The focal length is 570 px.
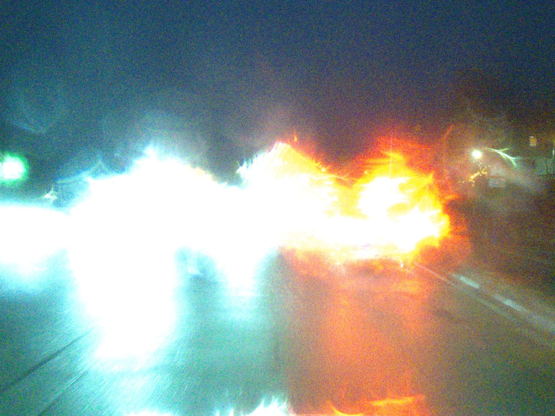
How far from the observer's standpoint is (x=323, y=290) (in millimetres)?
10604

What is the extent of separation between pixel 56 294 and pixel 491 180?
1646cm

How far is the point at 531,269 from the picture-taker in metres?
14.0

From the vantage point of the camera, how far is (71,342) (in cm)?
643

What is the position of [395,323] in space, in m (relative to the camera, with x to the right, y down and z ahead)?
(1.55, 1.46, 7.50)

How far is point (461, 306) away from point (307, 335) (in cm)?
324

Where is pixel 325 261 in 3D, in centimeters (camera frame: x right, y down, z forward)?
(108, 116, 1292)

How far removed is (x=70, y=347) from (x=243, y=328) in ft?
6.52

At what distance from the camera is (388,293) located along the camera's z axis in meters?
10.2

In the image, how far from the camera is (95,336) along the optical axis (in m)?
6.70

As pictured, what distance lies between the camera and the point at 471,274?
11777mm

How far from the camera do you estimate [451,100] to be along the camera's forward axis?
69.3 feet

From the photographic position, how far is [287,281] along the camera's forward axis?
11425 millimetres

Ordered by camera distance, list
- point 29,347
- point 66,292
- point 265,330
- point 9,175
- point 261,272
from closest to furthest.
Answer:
point 29,347, point 265,330, point 66,292, point 261,272, point 9,175

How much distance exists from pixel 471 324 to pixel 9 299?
22.9 ft

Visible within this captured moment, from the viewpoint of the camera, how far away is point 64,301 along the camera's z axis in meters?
8.99

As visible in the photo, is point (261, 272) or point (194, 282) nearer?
point (194, 282)

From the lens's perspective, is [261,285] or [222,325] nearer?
[222,325]

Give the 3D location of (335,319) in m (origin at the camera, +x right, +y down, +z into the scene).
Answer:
(0.78, 1.44, 7.69)

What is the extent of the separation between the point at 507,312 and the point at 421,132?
78.2 ft

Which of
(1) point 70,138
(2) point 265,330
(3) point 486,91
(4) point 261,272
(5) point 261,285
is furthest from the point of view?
(1) point 70,138

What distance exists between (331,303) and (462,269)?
451 cm
